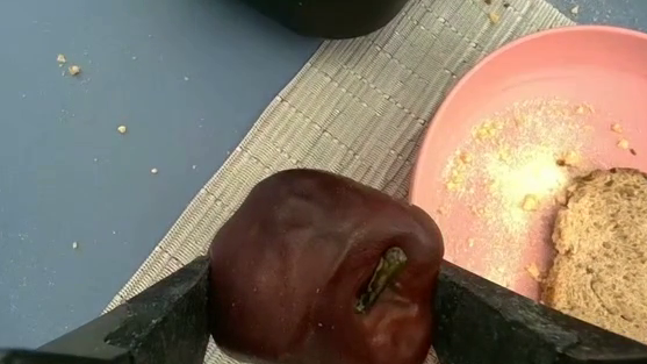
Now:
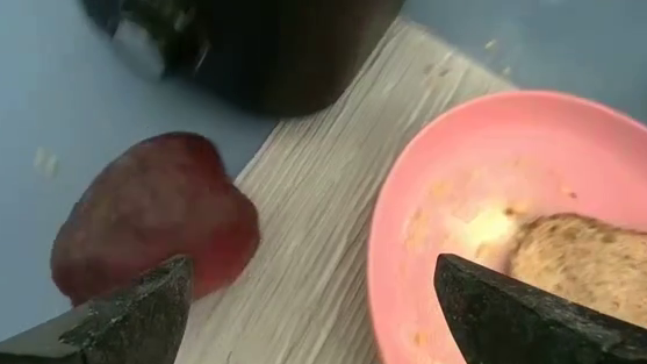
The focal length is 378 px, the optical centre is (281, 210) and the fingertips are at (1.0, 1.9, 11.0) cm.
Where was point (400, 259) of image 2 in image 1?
[439, 201]
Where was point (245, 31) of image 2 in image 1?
out of view
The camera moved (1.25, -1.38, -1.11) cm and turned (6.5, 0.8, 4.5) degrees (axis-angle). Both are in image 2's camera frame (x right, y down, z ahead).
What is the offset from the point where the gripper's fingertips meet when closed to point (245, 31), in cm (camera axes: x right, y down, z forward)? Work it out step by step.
Match in image 1: out of view, so can't triangulate
Depth by eye ≈ 13.3 cm
Right of the camera = (x − centre x) × depth / focal length = (245 − 281) × 13.3 / 378 = -1.3 cm
Down from the camera = (y − centre y) × depth / focal length = (31 − 210) × 13.3 / 378 = -6.3 cm
From the fingertips = (right, down, depth) − fingertips = (-1.3, -6.3, 13.3) − (1.0, 1.9, 11.0) = (-2.3, -8.2, 2.3) cm
Is that point where the fingertips would close? no
